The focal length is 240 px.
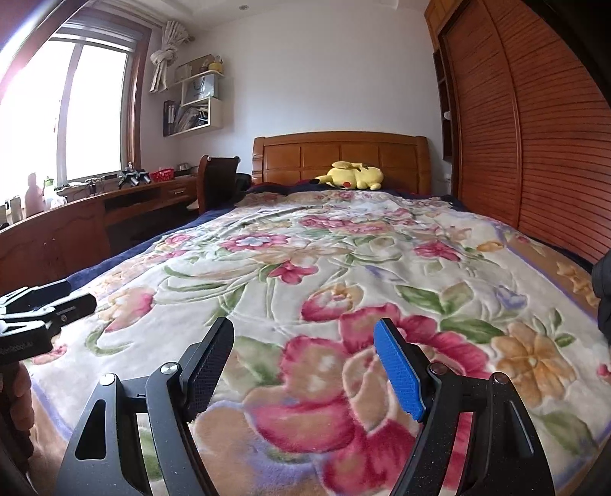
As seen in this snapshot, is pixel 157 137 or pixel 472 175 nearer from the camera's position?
pixel 472 175

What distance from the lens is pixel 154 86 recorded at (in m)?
1.305

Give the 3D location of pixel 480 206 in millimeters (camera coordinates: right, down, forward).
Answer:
(867, -258, 890)

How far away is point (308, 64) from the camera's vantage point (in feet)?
5.016

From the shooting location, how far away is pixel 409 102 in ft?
4.950

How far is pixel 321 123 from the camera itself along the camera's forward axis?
1.712 meters

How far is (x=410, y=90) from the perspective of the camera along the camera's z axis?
1.463 meters

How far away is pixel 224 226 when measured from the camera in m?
0.852

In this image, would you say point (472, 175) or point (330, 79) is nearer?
point (472, 175)

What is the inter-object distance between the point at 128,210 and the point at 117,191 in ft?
0.496

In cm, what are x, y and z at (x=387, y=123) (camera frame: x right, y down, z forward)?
(69.4, -112.7, 161.7)

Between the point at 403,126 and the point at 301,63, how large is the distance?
1.054 metres

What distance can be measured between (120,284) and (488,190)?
136.5 cm

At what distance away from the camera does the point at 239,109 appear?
5.764ft

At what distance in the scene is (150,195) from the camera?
4.451ft

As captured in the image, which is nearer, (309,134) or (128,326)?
(128,326)

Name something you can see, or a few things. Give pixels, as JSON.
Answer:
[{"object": "dark garment", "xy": [603, 289]}]

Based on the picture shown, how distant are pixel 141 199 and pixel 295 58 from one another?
172.8 cm
